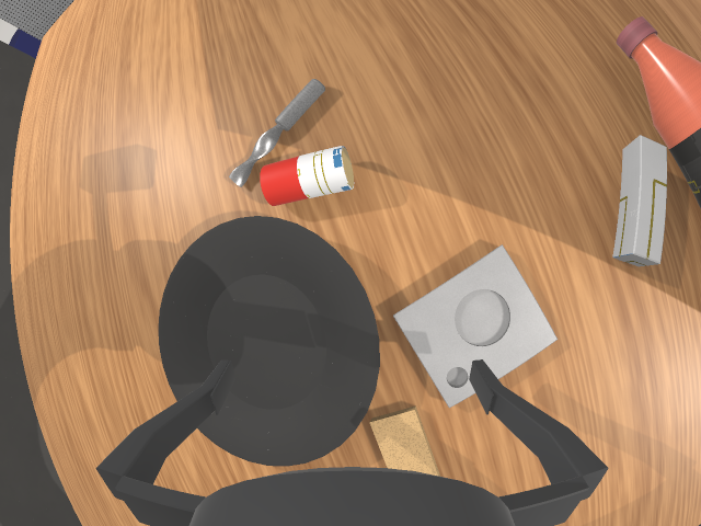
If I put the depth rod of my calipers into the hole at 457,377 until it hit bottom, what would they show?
0.5 centimeters.
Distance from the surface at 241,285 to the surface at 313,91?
13.4 centimeters.
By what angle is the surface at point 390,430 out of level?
0°.
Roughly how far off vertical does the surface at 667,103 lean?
12°.
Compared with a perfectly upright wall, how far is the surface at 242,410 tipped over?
63°.
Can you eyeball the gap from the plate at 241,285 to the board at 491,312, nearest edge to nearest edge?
1.2 centimeters.
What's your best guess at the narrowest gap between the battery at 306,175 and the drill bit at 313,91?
1.4 centimeters.
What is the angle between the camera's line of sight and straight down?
15°.
